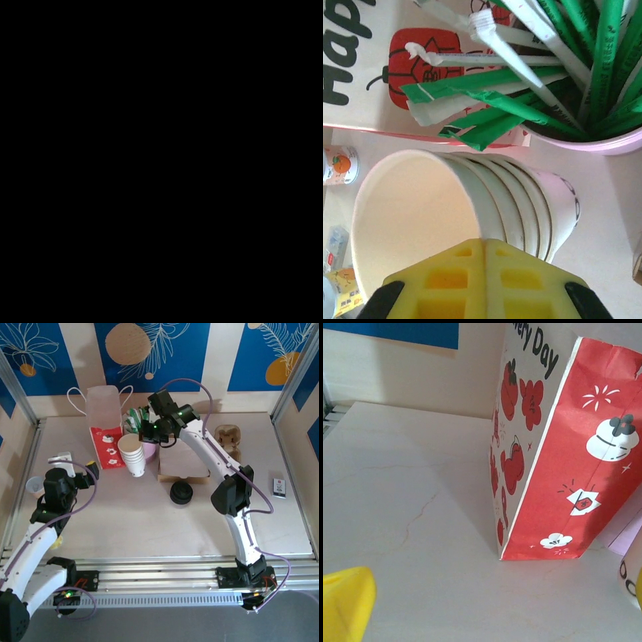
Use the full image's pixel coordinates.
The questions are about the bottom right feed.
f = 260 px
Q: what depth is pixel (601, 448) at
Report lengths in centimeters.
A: 19.7 centimeters
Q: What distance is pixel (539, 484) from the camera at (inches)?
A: 8.9 inches
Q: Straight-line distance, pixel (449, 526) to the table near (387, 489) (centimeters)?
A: 11.0 centimeters
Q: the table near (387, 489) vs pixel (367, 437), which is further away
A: Pixel (367, 437)
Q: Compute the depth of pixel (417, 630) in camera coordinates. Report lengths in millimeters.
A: 267 millimeters
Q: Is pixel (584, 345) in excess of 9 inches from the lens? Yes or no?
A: No
